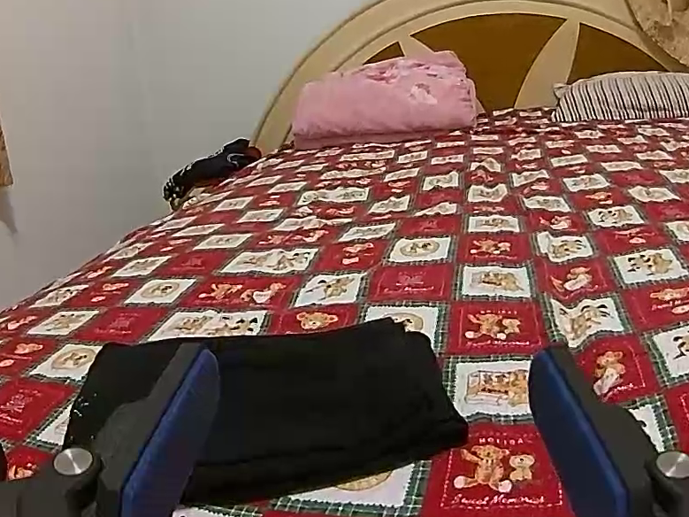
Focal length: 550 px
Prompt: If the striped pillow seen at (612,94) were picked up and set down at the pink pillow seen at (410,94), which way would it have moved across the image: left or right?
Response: Left

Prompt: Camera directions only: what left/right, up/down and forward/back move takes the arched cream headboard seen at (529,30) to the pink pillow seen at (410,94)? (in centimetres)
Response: 44.4 centimetres left, 28.8 centimetres down, 19.2 centimetres back

